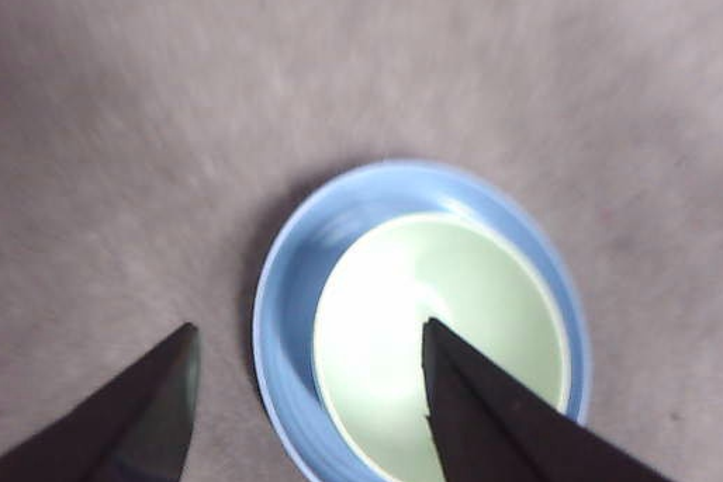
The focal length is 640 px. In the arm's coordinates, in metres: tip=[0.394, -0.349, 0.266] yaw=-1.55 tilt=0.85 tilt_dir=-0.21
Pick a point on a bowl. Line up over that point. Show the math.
Bowl: pixel (380, 312)
Spot straight below the gripper: (199, 442)
Error right in the image: about 0.098 m
Error up in the image: about 0.071 m
Image right, in the arm's axes = (cos(yaw), sin(yaw)) = (cos(-1.55), sin(-1.55)) = (0.021, -1.000)
Image up, in the arm's axes = (-sin(yaw), cos(yaw)) = (1.000, 0.021)
Move = error right * image right + error up * image up = 0.098 * (0.021, -1.000) + 0.071 * (1.000, 0.021) = (0.073, -0.097) m
Goal = tip + move = (0.394, -0.349) + (0.073, -0.097) = (0.467, -0.446) m
Length of the move = sqrt(0.073^2 + (-0.097)^2) = 0.121 m
Lined up before moving (within 0.02 m)? 0.121 >= 0.02, so no
